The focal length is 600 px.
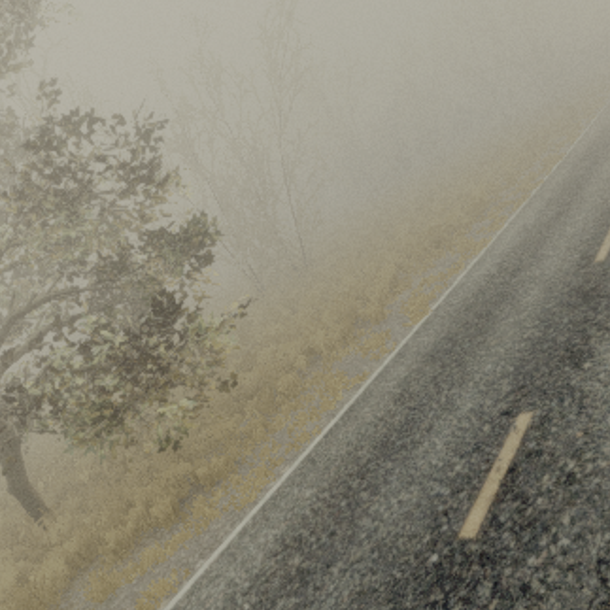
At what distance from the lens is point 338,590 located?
5891 millimetres

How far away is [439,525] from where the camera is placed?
586 centimetres

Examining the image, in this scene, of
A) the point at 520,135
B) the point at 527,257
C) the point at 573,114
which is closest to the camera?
the point at 527,257

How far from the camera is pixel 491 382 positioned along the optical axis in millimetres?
7788

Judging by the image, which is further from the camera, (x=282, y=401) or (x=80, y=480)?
(x=80, y=480)

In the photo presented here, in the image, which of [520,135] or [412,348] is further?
[520,135]

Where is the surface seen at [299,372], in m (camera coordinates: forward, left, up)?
(13.84, 0.06, -1.38)

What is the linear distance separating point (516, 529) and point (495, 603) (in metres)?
0.70

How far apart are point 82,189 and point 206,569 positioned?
617cm

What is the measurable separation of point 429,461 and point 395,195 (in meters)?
31.5

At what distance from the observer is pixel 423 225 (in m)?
22.3

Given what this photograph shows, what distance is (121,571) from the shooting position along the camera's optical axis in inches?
374

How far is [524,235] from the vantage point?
1348 cm

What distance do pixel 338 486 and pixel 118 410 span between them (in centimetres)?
414

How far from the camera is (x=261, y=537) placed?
7.68m

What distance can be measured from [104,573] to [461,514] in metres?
5.44

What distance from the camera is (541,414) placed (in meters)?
6.52

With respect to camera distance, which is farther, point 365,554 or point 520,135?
point 520,135

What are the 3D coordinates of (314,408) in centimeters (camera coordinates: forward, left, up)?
(1098, -22, -170)

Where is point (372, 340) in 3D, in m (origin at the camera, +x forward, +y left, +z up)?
(12.75, -1.46, -0.65)

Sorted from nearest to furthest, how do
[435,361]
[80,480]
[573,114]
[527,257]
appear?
[435,361]
[527,257]
[80,480]
[573,114]

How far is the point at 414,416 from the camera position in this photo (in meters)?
8.18
